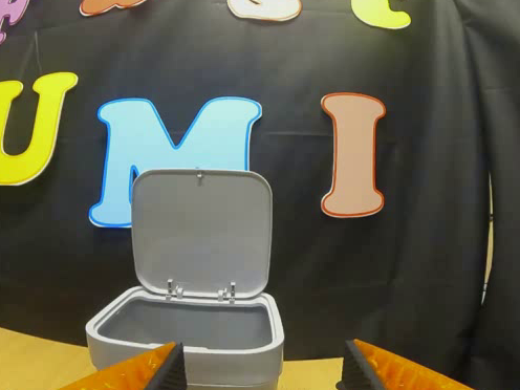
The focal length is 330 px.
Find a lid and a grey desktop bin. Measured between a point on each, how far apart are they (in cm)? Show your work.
Lid: pixel (198, 207), depth ≈ 42.5 cm
Grey desktop bin: pixel (198, 303), depth ≈ 42.8 cm
Gap in the image plane ≈ 14.8 cm
Depth gap = 42.8 - 42.5 = 0.3 cm
Distance = sqrt(gap in the image plane^2 + depth gap^2) = sqrt(14.8^2 + 0.3^2) = 14.8 cm
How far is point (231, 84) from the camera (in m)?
0.663
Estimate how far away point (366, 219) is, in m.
0.704
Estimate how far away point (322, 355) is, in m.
0.713
